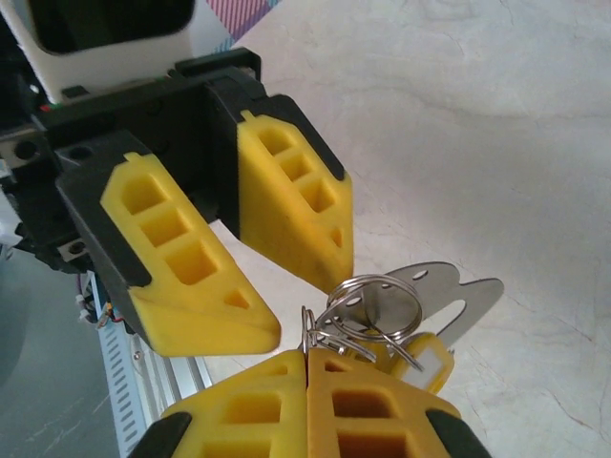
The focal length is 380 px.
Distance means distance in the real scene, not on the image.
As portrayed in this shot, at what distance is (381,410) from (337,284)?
5.0 centimetres

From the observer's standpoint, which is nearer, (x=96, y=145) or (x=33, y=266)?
(x=96, y=145)

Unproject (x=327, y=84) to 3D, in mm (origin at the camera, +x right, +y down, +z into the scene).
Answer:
(35, -188, 481)

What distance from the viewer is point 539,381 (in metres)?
0.256

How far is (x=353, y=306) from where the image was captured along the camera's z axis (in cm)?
11.8

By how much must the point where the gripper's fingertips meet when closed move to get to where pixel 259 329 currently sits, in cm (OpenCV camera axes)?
(-1.2, -1.0, 0.1)

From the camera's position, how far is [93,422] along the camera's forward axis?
42.5cm

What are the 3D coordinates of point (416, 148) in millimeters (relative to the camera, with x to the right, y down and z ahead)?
(117, -83, 380)

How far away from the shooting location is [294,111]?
0.132m

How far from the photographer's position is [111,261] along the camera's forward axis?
0.089 metres

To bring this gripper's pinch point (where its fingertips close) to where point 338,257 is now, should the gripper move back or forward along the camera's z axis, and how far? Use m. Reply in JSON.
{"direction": "forward", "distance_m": 0.022}

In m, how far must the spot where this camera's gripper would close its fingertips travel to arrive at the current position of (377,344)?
0.039

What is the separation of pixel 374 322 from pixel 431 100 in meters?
0.342

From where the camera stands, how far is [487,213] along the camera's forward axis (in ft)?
1.051

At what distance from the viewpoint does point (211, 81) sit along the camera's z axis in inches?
5.16

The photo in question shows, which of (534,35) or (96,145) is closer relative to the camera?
(96,145)

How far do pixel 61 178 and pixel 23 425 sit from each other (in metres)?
0.543

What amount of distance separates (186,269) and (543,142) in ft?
1.118

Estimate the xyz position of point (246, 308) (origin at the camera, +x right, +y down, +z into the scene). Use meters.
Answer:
(-0.014, 0.020, 0.095)

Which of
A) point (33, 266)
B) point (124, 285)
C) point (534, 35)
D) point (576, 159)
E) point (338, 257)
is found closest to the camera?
point (124, 285)

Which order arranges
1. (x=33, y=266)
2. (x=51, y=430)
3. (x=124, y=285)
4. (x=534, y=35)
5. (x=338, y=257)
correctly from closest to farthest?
(x=124, y=285)
(x=338, y=257)
(x=534, y=35)
(x=51, y=430)
(x=33, y=266)

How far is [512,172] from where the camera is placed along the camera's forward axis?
12.80 inches

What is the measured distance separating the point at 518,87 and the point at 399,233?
18.3 cm

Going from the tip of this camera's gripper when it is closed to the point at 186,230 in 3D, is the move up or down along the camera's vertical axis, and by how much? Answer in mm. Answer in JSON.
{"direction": "up", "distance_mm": 35}

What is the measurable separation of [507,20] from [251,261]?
37.7cm

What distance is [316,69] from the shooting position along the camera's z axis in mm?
504

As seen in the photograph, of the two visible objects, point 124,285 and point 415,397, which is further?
point 124,285
